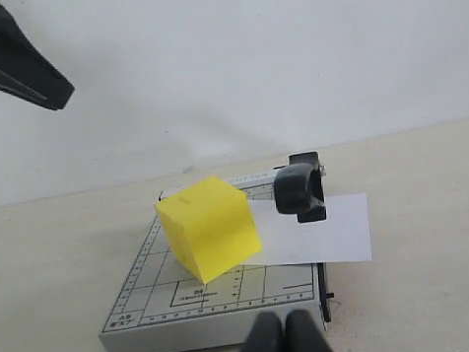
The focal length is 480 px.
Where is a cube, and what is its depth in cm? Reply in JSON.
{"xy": [206, 219], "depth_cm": 38.9}
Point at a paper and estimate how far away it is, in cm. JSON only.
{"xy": [336, 239], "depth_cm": 42.1}
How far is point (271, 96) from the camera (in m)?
0.650
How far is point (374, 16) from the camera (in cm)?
58.7
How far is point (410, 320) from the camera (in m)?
0.375
